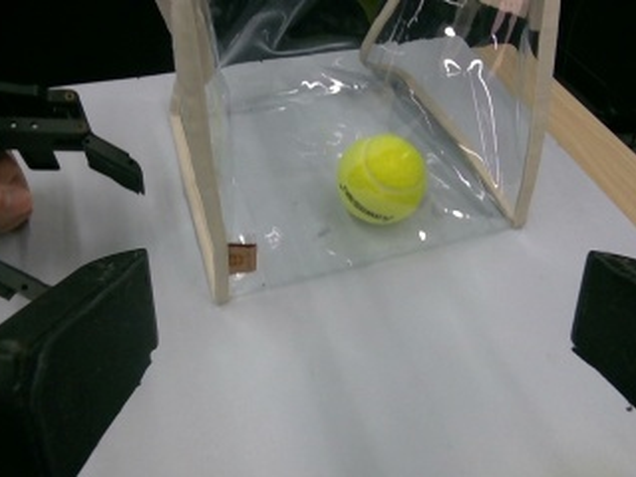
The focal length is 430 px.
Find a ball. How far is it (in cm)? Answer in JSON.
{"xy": [382, 179], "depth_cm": 30.0}
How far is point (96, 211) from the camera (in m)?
0.335
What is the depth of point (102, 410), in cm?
6.8
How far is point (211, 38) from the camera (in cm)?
17.9
